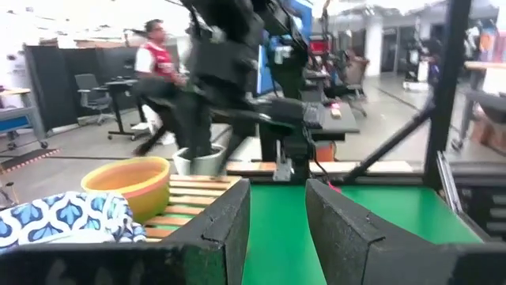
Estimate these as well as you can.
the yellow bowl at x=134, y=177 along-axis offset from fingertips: 10.6 in.
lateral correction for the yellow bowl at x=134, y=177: Left.
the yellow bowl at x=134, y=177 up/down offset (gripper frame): Down 5.2 in.
